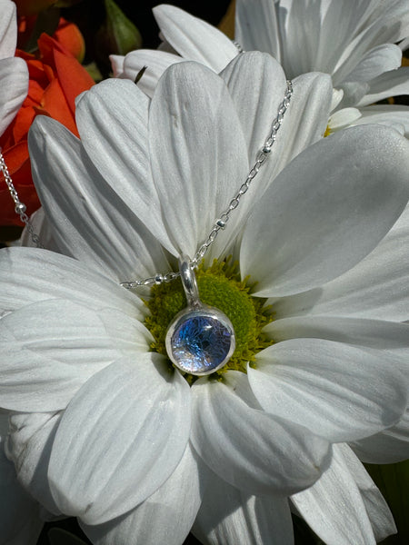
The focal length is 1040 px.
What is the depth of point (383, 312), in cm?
11.7
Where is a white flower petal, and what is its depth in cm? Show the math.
Location: (194, 152)
Edges: (193, 63), (193, 255)
Apparent size = 255 − 63 = 192 px
Real size ≈ 2.2 cm
Depth = focal length × real size / apparent size = 1040 × 2.2 / 192 = 11.9 cm
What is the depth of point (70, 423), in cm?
10.8
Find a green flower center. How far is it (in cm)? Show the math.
Location: (220, 298)
Edges: (150, 297), (268, 322)
Apparent size = √((268 − 150)² + (322 − 297)²) = 121 px
Real size ≈ 1.5 cm
Depth = focal length × real size / apparent size = 1040 × 1.5 / 121 = 12.9 cm
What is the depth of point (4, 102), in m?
0.119
